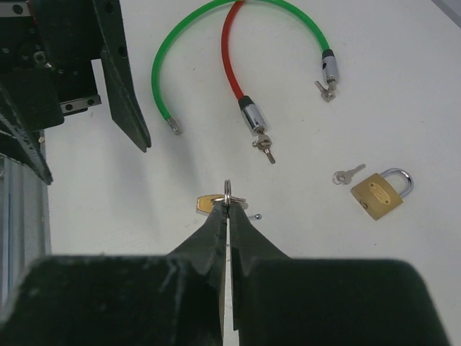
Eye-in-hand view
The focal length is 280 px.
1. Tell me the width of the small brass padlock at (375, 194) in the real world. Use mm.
46mm
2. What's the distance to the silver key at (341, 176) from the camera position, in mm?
374mm
